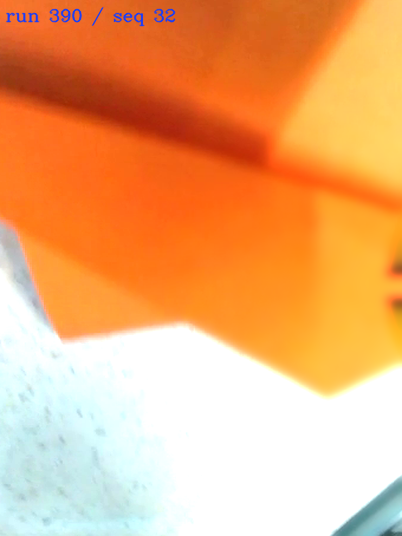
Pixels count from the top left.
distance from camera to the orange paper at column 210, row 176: 11.2 centimetres.
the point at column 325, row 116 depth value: 11.3 centimetres.
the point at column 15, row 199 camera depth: 10.4 centimetres.
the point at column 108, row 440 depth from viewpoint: 18.3 centimetres.
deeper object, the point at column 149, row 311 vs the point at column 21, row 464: The point at column 21, row 464.
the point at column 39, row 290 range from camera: 13.0 centimetres.
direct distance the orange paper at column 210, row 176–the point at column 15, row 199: 4.4 centimetres.
